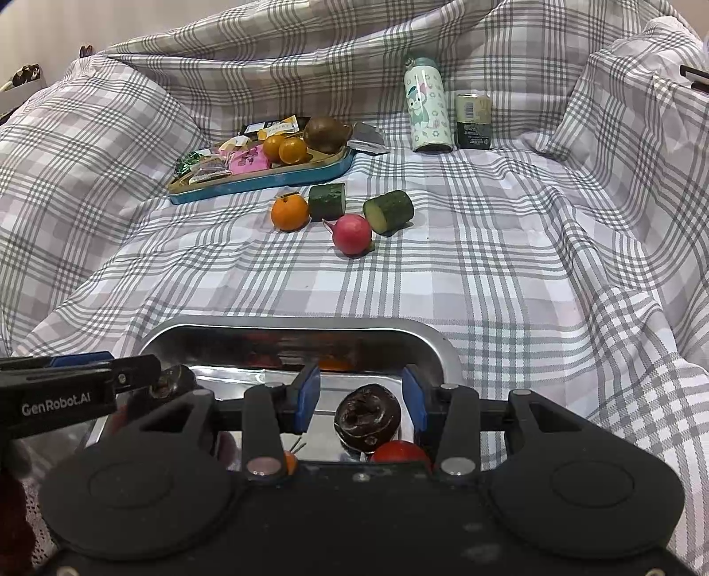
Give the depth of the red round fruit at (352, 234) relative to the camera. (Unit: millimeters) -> approx. 284 mm
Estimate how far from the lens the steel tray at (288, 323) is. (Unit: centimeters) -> approx. 23.1 cm
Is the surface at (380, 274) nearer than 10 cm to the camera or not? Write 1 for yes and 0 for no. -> 0
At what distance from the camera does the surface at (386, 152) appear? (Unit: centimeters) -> approx. 46.8 cm
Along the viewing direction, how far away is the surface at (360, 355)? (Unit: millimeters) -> approx. 226 mm
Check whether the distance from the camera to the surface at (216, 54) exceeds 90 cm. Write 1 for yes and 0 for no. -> 0
